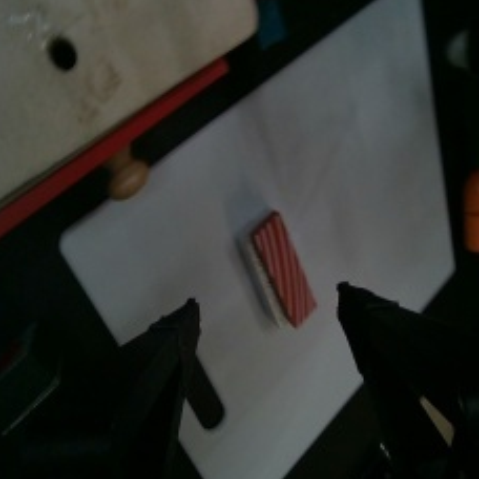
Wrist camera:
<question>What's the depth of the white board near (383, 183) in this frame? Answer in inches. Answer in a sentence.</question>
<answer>From where the picture was taken, the white board near (383, 183) is about 13.7in away.</answer>
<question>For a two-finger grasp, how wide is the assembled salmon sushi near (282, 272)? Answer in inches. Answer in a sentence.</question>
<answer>Side to side, the width of the assembled salmon sushi near (282, 272) is about 1.4in.</answer>
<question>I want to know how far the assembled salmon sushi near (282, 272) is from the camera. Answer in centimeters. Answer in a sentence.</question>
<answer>In this image, the depth of the assembled salmon sushi near (282, 272) is roughly 27.5cm.</answer>
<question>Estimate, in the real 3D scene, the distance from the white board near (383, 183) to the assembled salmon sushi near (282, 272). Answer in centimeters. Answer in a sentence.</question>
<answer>The real-world distance between the white board near (383, 183) and the assembled salmon sushi near (282, 272) is approximately 15.1cm.</answer>
